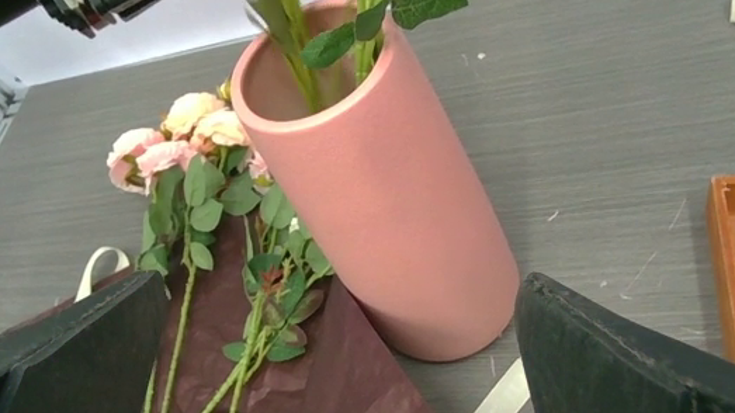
<question>How far the fingers are from the vase near (368, 162), in inches? No need to be exact.</question>
<answer>6 inches.</answer>
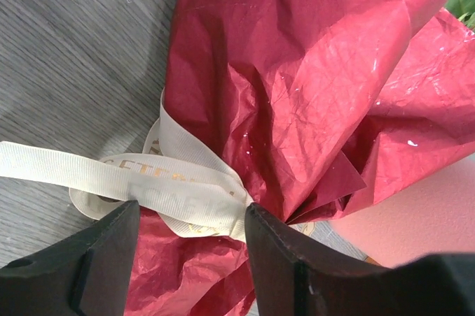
<question>How far the fingers are from the cream ribbon near (176, 177), in inches? No need to be exact.</question>
<answer>1 inch.</answer>
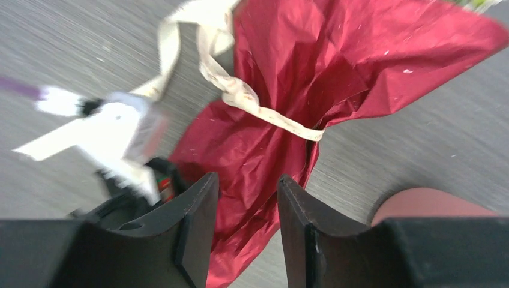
<question>How far the fingers are from the cream ribbon near (206, 13), in inches? No need to be exact.</question>
<answer>9 inches.</answer>
